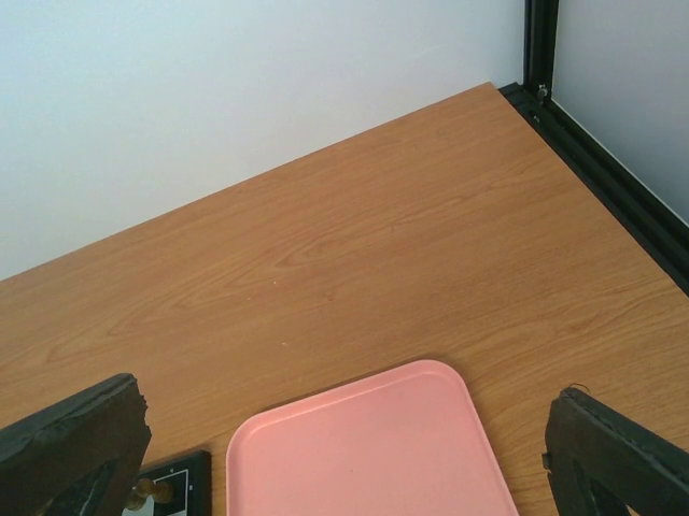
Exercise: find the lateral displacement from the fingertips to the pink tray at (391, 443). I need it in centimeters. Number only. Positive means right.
+3.4
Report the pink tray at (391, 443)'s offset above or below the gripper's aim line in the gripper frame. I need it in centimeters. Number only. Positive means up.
-21.9
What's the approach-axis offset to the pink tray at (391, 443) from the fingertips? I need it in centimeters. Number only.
17.7
